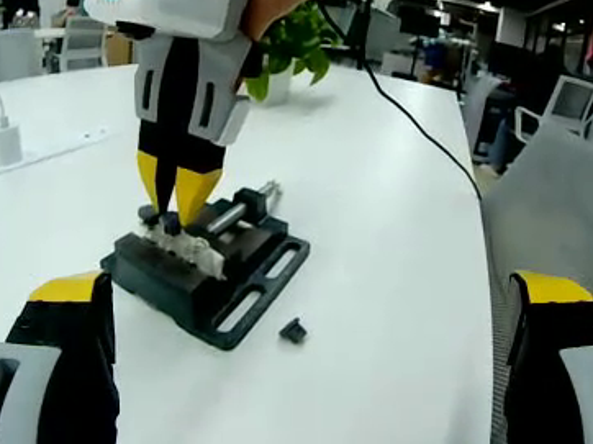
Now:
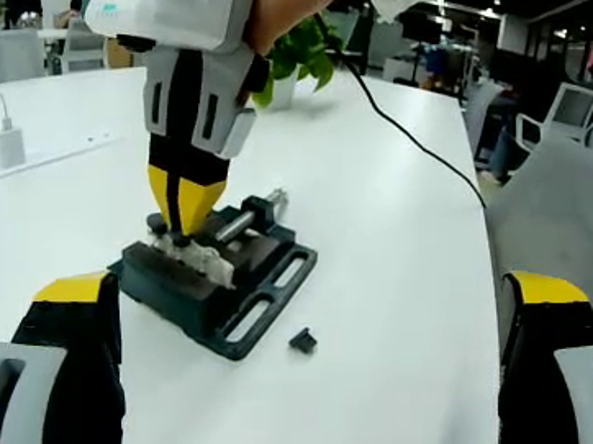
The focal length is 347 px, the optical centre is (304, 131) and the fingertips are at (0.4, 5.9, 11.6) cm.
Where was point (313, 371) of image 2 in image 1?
[306, 363]
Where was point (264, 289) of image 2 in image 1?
[256, 280]
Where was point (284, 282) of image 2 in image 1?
[276, 273]
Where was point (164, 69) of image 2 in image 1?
[157, 57]
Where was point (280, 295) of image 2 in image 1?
[272, 286]
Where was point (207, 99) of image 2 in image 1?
[204, 86]
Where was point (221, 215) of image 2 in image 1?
[214, 207]
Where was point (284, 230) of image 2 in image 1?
[276, 221]
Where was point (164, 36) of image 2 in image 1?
[165, 24]
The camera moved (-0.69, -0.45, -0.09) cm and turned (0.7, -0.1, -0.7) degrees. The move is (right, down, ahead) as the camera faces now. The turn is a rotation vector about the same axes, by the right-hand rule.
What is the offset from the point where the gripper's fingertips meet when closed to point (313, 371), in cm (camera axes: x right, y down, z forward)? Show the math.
Match in image 1: (306, 363)
Lens distortion: too large to triangulate
Depth ≈ 19.3 cm
Right of the camera ≈ 0.6 cm
Down from the camera ≈ 16.3 cm
Offset = (right, down, depth) - fingertips = (0.6, 16.3, 19.3) - (0.4, 5.9, 11.6) = (0.2, 10.4, 7.7) cm
Is that point where the fingertips would close? no
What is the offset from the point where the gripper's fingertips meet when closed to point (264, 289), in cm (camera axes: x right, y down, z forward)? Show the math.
Match in image 1: (256, 280)
Lens distortion: too large to triangulate
Depth ≈ 26.0 cm
Right of the camera ≈ -3.2 cm
Down from the camera ≈ 12.9 cm
Offset = (right, down, depth) - fingertips = (-3.2, 12.9, 26.0) - (0.4, 5.9, 11.6) = (-3.6, 7.0, 14.4) cm
Is that point where the fingertips would close? no
